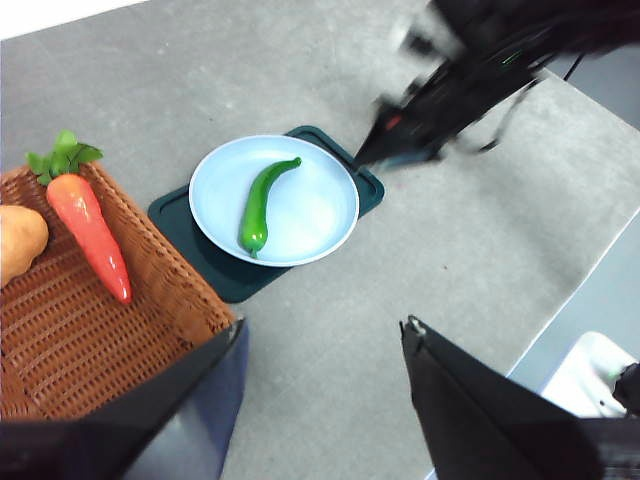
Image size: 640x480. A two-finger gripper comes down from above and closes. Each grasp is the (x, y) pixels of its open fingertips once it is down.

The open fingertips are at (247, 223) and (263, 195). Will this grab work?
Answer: No

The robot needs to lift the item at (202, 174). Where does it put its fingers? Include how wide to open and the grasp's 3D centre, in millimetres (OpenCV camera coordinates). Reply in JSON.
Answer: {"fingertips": [[240, 197], [276, 203]], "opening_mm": 44, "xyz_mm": [-84, -49, 555]}

